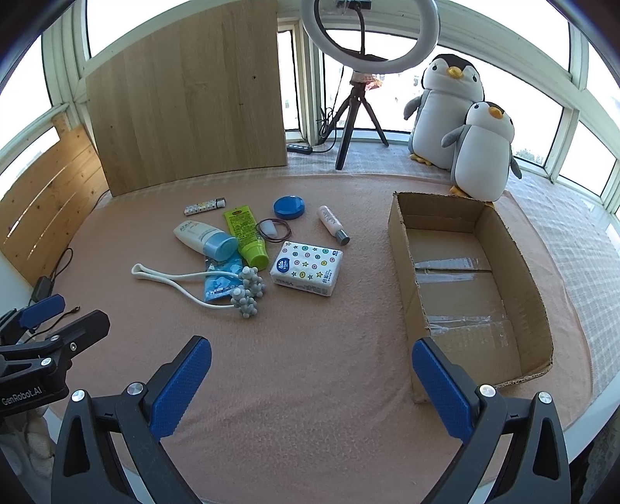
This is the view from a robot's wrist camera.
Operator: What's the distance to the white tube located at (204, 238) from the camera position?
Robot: 31.1 centimetres
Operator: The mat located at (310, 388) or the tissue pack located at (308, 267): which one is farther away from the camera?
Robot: The tissue pack
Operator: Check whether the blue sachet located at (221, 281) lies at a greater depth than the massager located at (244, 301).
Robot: Yep
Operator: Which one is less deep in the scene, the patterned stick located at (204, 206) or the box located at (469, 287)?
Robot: The box
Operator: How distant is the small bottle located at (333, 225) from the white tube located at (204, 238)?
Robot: 18.5 centimetres
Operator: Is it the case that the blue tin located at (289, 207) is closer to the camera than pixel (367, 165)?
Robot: Yep
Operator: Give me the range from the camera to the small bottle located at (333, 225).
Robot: 33.5 centimetres
